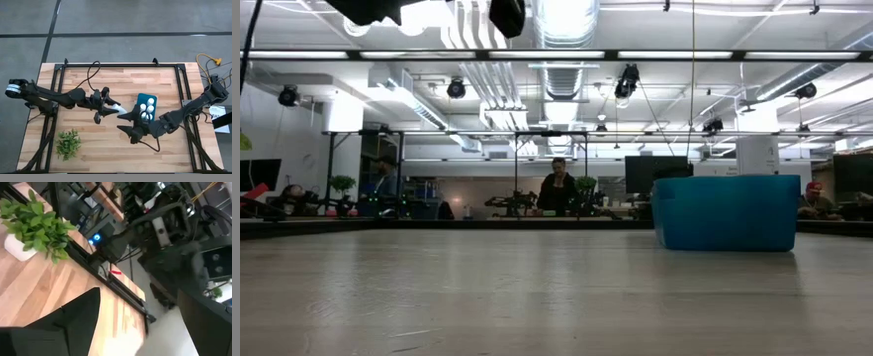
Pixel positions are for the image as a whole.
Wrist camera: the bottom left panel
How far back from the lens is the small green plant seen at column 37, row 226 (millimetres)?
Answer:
About 312 millimetres.
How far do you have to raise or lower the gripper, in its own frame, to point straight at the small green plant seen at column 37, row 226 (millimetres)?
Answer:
That's 24 millimetres up, gripper frame.
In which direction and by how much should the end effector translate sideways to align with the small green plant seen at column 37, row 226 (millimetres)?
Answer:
From here, 190 millimetres to the left.
